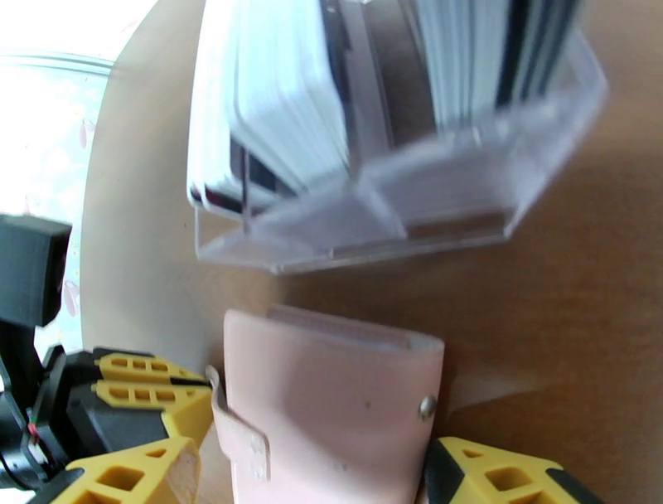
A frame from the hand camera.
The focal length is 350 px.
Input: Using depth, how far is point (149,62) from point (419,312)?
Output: 37.2 cm
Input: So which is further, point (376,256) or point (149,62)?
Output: Point (149,62)
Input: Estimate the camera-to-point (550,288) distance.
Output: 7.5 cm
